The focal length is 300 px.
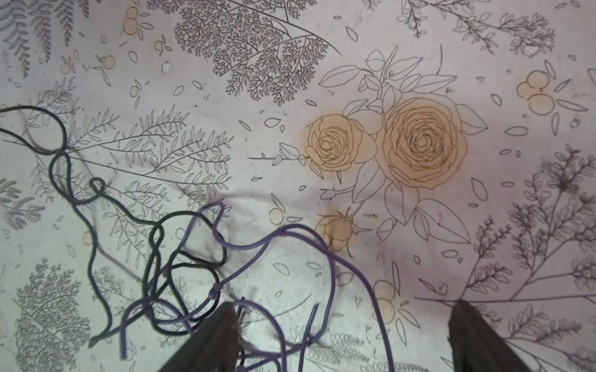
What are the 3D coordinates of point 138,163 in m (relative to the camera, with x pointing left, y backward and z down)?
(0.088, -0.185, -0.013)

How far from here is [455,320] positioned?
0.089 metres

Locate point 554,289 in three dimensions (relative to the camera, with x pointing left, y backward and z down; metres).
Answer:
(-0.102, -0.110, 0.039)

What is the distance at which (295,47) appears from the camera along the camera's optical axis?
14.9cm

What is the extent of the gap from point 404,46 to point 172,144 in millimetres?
132

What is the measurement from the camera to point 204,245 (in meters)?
0.170

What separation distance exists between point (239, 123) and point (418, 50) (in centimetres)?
9.6

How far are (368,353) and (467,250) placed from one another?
0.200 feet

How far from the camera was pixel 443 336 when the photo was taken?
127mm

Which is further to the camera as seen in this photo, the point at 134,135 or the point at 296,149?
the point at 134,135

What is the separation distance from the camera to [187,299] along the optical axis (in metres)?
0.174

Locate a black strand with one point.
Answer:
(65, 176)

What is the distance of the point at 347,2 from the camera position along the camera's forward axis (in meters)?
0.138

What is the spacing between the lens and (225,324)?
0.095 meters

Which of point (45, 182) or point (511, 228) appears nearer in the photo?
point (511, 228)

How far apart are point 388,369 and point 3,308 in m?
0.233

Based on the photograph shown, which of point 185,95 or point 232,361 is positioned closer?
point 232,361

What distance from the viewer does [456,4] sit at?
0.392 ft
